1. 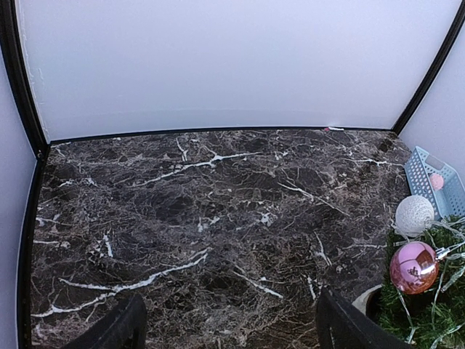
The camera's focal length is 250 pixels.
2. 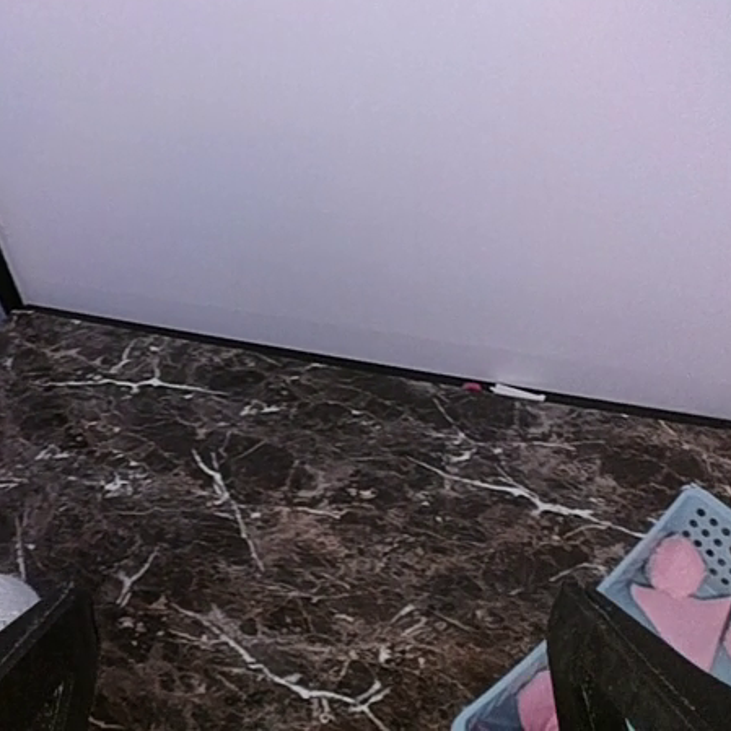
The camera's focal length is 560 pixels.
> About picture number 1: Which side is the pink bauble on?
Right.
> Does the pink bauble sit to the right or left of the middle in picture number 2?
Right.
